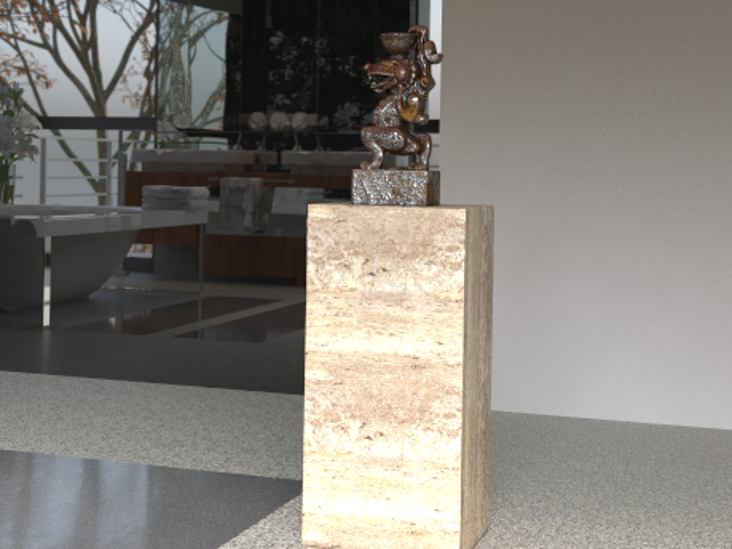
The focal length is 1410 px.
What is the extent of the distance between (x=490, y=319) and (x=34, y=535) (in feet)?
3.47

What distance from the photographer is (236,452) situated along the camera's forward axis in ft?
12.6

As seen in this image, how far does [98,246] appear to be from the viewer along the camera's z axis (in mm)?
4987

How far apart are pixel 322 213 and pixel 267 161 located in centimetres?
195

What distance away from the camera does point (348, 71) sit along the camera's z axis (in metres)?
4.69

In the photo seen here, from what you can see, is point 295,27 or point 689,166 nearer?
point 689,166

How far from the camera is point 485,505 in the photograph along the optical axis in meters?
3.09

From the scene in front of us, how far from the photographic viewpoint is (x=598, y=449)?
406 cm

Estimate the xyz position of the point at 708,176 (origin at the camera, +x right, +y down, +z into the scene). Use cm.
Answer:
(104, -30, 439)

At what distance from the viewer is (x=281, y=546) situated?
293 cm

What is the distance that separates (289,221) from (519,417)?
3.26 ft

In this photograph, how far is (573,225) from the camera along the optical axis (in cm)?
452

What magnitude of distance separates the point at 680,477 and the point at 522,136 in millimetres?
1289

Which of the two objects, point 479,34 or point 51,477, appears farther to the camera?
point 479,34

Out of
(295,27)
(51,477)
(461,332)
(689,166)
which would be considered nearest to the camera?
(461,332)

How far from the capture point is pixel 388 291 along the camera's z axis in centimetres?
285

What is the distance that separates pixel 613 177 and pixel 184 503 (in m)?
1.89

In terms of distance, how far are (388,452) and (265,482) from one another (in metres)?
0.70

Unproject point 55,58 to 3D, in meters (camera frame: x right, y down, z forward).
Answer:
(-1.12, -0.78, 4.99)

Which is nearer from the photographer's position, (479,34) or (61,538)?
(61,538)

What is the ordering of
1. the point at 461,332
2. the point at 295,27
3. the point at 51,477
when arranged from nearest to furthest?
the point at 461,332, the point at 51,477, the point at 295,27

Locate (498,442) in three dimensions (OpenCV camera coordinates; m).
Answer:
(0.37, 0.47, 4.10)

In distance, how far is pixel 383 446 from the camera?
2.88 meters
